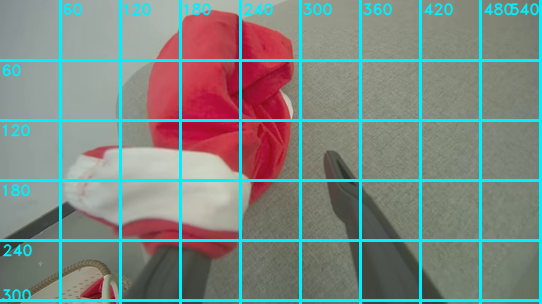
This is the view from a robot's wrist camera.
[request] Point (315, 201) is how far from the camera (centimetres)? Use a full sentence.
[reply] The range from the camera to point (315, 201) is 15.1cm.
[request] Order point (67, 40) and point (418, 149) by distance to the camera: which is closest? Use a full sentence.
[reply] Between point (67, 40) and point (418, 149), the one more in the foreground is point (418, 149).
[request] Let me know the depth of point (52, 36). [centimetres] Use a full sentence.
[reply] From where the picture was taken, point (52, 36) is about 36.0cm away.
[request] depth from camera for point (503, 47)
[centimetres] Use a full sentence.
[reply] The distance between the camera and point (503, 47) comes out to 21.0cm.
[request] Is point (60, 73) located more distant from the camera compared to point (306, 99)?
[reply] yes
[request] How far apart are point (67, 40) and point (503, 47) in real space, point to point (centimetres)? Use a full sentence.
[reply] A straight line from point (67, 40) to point (503, 47) would be 66.2cm long.
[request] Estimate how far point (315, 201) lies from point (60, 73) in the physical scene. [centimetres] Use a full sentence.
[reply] From point (60, 73) to point (315, 201) it is 56.0cm.
